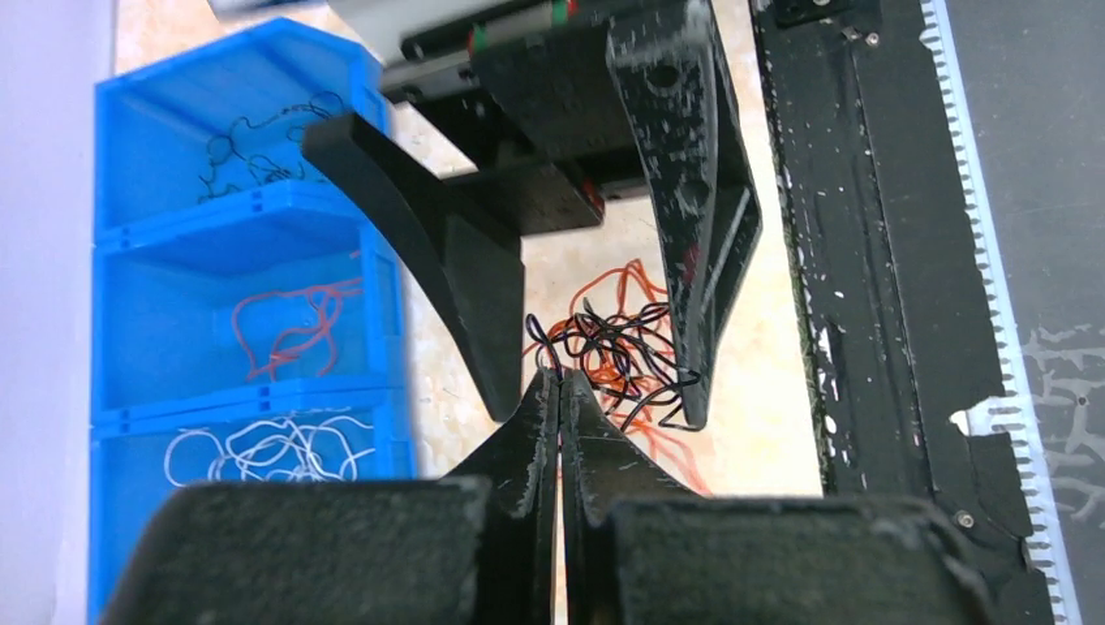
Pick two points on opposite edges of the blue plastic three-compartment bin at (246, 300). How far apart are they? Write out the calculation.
Real size ≈ 25.2 cm
Opposite edges: (94, 319), (401, 322)
Size in the image = √((401 - 94)² + (322 - 319)²) = 307 px
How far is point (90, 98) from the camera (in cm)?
66.5
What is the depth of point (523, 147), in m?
0.18
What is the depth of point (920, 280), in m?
0.40
